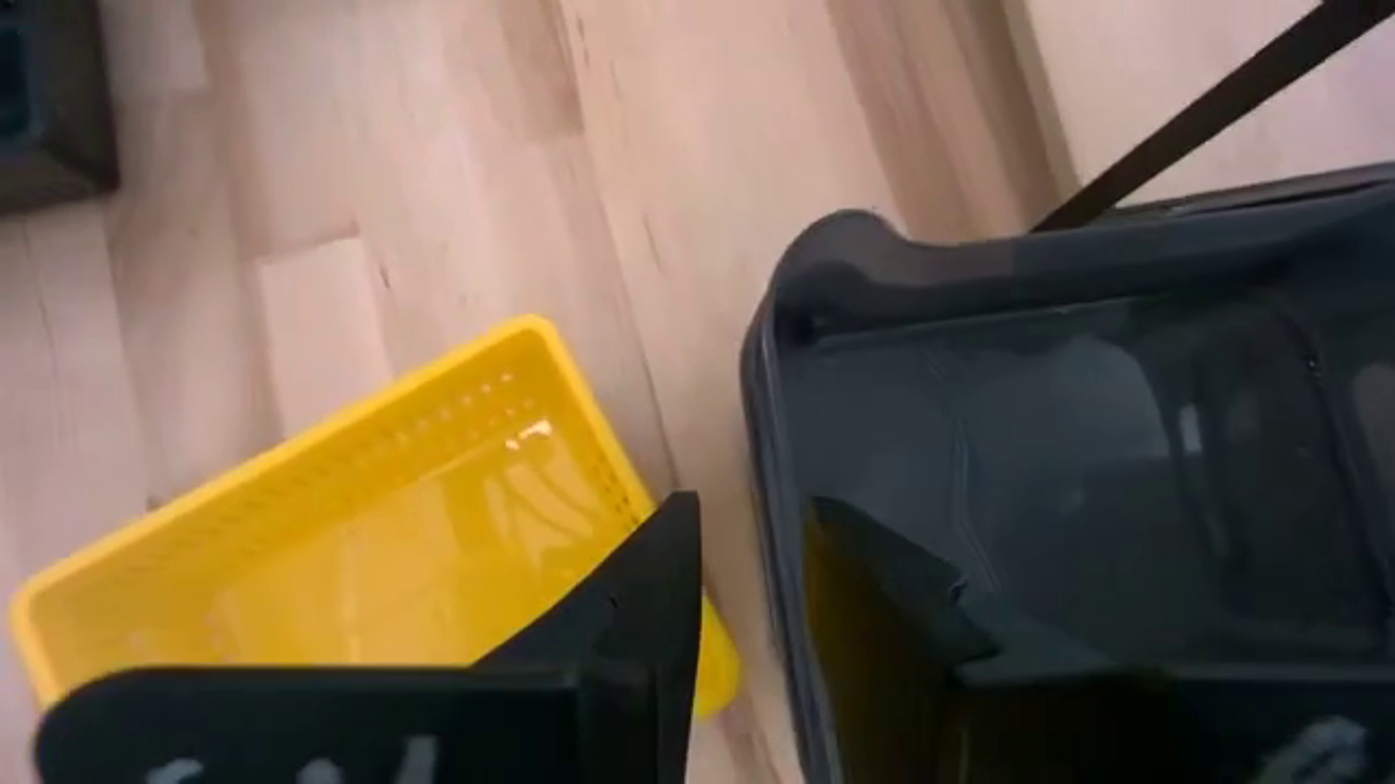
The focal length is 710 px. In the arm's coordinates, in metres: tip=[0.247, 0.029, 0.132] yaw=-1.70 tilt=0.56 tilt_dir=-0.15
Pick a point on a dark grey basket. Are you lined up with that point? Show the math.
Dark grey basket: pixel (1047, 436)
Going straight down, the gripper lands at: (717, 530)
Gap right in the picture ≈ 0.123 m
Gap up in the picture ≈ 0.034 m
Picture right, in the arm's axes = (cos(yaw), sin(yaw)) = (cos(-1.70), sin(-1.70)) = (-0.129, -0.992)
Picture up, in the arm's axes = (-sin(yaw), cos(yaw)) = (0.992, -0.129)
Move = gap right × picture right + gap up × picture up = 0.123 × (-0.129, -0.992) + 0.034 × (0.992, -0.129) = (0.018, -0.126) m
Goal = tip + move = (0.247, 0.029) + (0.018, -0.126) = (0.265, -0.097) m
Length of the move = √(0.018² + (-0.126)²) = 0.127 m
Lined up (within 0.02 m)? 0.127 ≥ 0.02, so no
